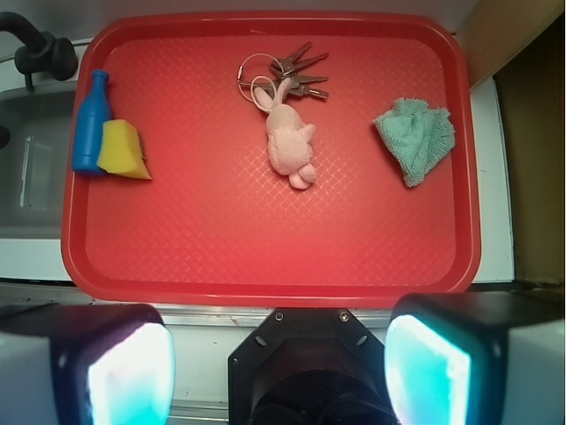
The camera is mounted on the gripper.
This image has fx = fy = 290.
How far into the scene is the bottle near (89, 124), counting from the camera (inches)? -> About 10.9 inches
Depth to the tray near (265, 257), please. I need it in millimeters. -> About 291 millimeters
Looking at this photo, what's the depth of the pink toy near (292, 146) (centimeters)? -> About 27.7 centimeters
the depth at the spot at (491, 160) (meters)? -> About 0.300 meters
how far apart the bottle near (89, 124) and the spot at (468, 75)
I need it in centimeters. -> About 40.1 centimeters
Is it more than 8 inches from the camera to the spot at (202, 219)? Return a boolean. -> True
